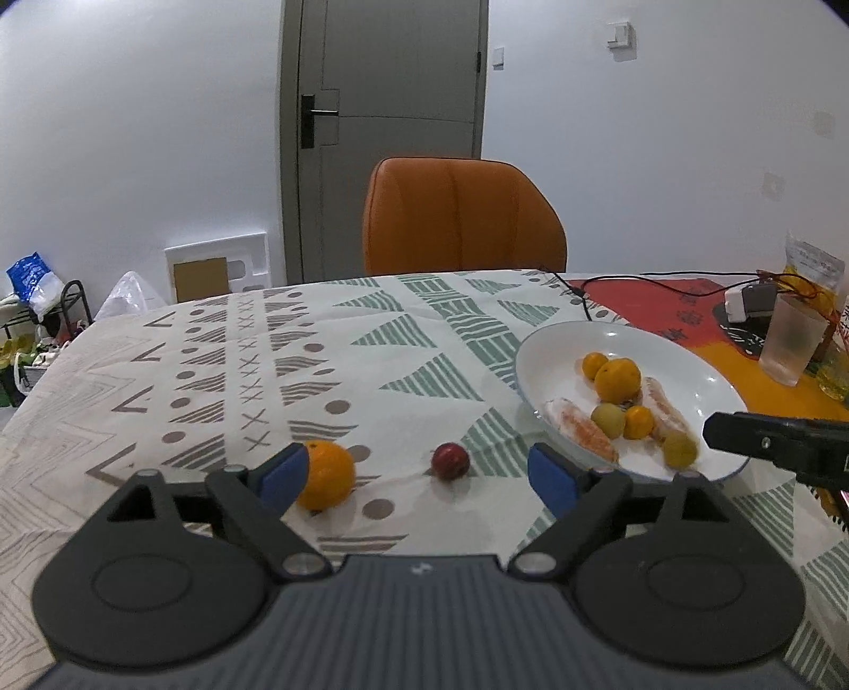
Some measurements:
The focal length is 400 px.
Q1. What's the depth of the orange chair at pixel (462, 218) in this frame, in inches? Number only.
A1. 31.6

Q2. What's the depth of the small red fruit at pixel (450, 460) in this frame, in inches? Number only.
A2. 8.9

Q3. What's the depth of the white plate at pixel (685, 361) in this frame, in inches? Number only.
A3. 12.0

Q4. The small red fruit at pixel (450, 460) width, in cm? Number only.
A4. 2.5

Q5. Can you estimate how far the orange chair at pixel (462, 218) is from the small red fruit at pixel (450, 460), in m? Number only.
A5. 0.679

